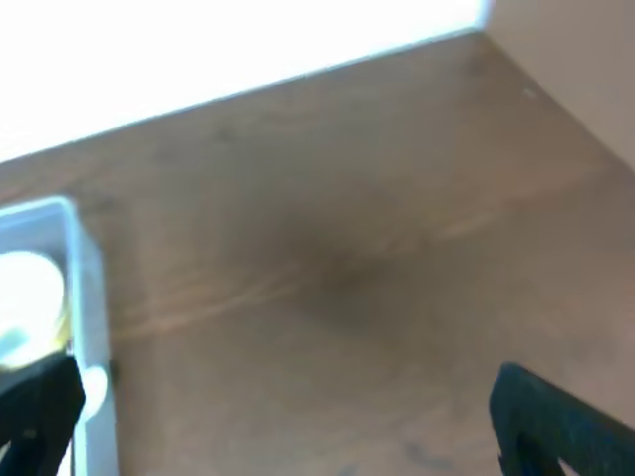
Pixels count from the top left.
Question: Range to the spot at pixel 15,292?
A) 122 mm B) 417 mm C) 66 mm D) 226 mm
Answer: B)

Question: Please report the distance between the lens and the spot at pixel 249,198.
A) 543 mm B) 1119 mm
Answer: A)

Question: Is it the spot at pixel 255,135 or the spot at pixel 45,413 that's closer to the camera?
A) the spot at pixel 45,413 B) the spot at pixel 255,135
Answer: A)

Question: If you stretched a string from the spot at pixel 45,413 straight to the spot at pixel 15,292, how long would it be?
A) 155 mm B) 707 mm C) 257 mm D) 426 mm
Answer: D)

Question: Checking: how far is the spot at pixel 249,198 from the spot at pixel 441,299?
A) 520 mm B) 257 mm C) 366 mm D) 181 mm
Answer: B)

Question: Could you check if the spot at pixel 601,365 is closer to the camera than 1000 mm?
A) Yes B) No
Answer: A)

